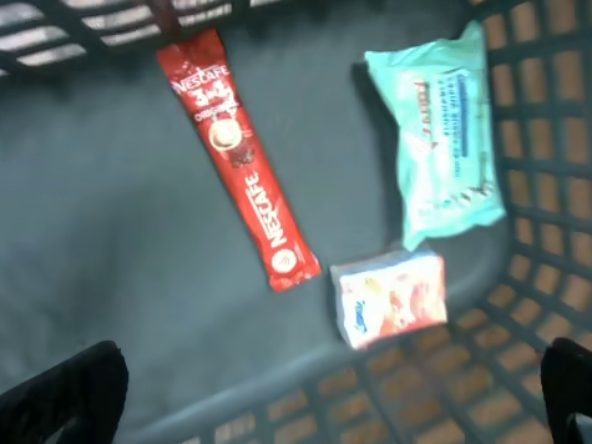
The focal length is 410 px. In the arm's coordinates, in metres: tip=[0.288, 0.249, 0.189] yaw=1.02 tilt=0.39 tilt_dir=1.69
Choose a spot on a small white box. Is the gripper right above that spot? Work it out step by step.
Small white box: pixel (391, 298)
Spot straight below the gripper: (252, 218)
Offset right in the picture: about 0.089 m
Offset up in the picture: about -0.057 m
Picture right, in the arm's axes = (cos(yaw), sin(yaw)) = (cos(1.02), sin(1.02)) = (0.523, 0.852)
Picture up, in the arm's axes = (-sin(yaw), cos(yaw)) = (-0.852, 0.523)
Move = offset right * picture right + offset up * picture up = 0.089 * (0.523, 0.852) + (-0.057) * (-0.852, 0.523) = (0.095, 0.046) m
Target = tip + move = (0.288, 0.249) + (0.095, 0.046) = (0.383, 0.295) m
Distance to move = sqrt(0.095^2 + 0.046^2) = 0.106 m
Lined up (within 0.02 m)? 0.106 >= 0.02, so no
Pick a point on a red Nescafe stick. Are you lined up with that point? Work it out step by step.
Red Nescafe stick: pixel (238, 160)
Spot straight below the gripper: (252, 218)
Offset right in the picture: about -0.007 m
Offset up in the picture: about 0.036 m
Picture right, in the arm's axes = (cos(yaw), sin(yaw)) = (cos(1.02), sin(1.02)) = (0.523, 0.852)
Picture up, in the arm's axes = (-sin(yaw), cos(yaw)) = (-0.852, 0.523)
Move = offset right * picture right + offset up * picture up = -0.007 * (0.523, 0.852) + 0.036 * (-0.852, 0.523) = (-0.034, 0.013) m
Target = tip + move = (0.288, 0.249) + (-0.034, 0.013) = (0.254, 0.262) m
Distance to move = sqrt((-0.034)^2 + 0.013^2) = 0.036 m
Lined up (within 0.02 m)? 0.036 >= 0.02, so no
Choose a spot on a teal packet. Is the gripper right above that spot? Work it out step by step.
Teal packet: pixel (444, 134)
Spot straight below the gripper: (252, 218)
Offset right in the picture: about 0.124 m
Offset up in the picture: about 0.053 m
Picture right, in the arm's axes = (cos(yaw), sin(yaw)) = (cos(1.02), sin(1.02)) = (0.523, 0.852)
Picture up, in the arm's axes = (-sin(yaw), cos(yaw)) = (-0.852, 0.523)
Move = offset right * picture right + offset up * picture up = 0.124 * (0.523, 0.852) + 0.053 * (-0.852, 0.523) = (0.020, 0.133) m
Target = tip + move = (0.288, 0.249) + (0.020, 0.133) = (0.308, 0.382) m
Distance to move = sqrt(0.020^2 + 0.133^2) = 0.134 m
Lined up (within 0.02 m)? 0.134 >= 0.02, so no
